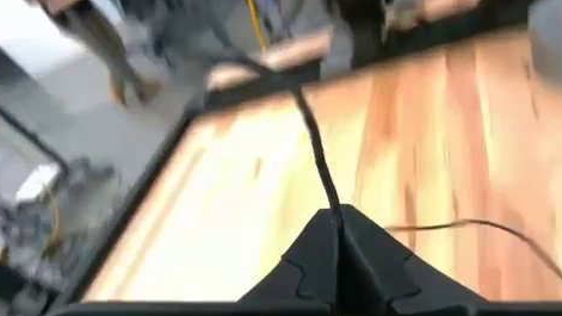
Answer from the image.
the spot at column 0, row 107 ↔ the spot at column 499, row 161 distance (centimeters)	301
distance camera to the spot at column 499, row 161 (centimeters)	34
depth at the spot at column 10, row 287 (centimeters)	171
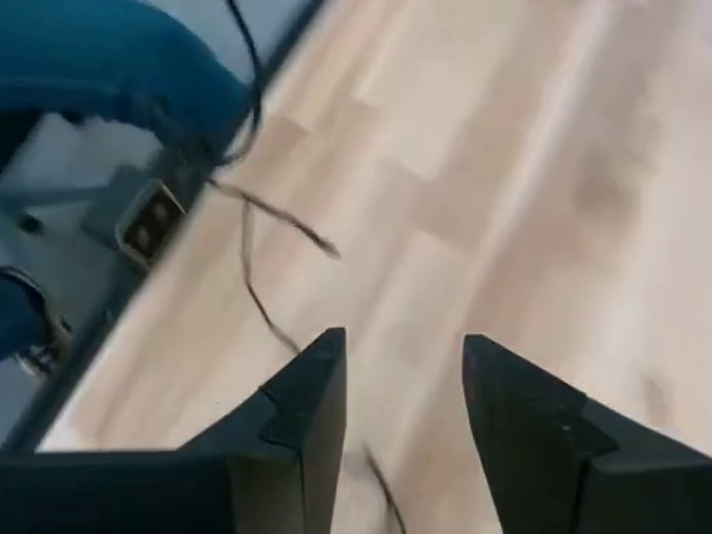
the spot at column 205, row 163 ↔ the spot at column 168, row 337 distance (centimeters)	12
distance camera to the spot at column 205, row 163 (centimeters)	33
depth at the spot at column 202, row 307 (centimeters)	30
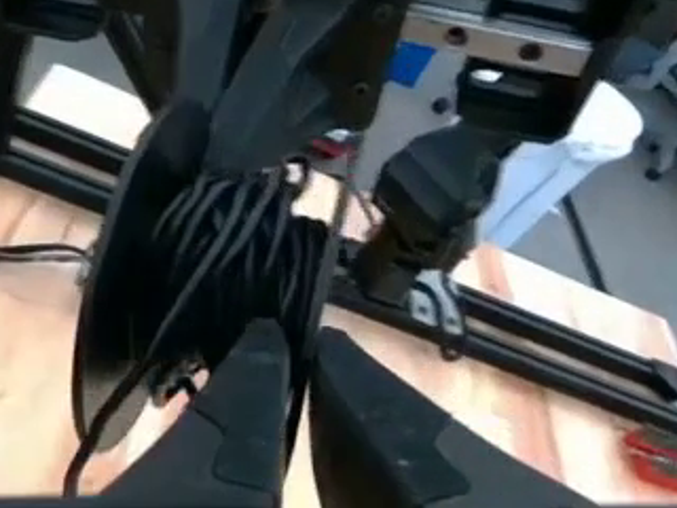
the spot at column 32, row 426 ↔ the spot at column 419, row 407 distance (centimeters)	40
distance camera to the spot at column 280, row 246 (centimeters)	12
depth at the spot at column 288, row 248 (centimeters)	12
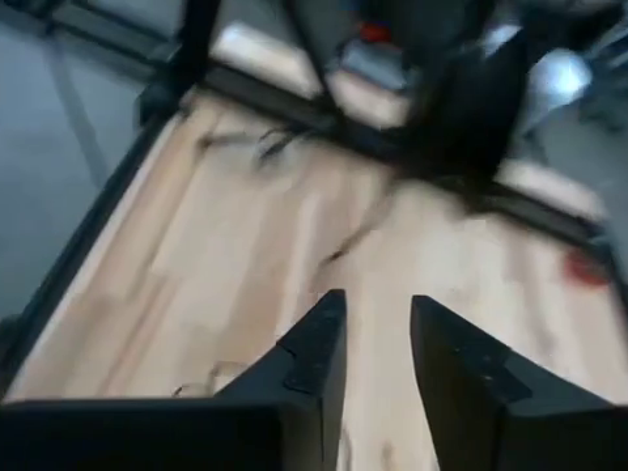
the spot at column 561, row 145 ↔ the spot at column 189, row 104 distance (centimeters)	284
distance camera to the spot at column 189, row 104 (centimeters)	55
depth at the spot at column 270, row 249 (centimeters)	47
